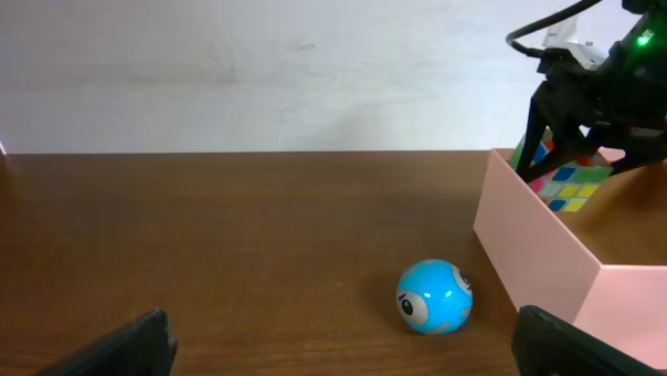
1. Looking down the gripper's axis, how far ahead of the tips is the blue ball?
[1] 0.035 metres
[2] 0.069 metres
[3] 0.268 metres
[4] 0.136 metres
4
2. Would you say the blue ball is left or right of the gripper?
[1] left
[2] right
2
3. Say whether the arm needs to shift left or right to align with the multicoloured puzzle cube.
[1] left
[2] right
2
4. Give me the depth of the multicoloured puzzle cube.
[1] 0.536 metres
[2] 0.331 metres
2
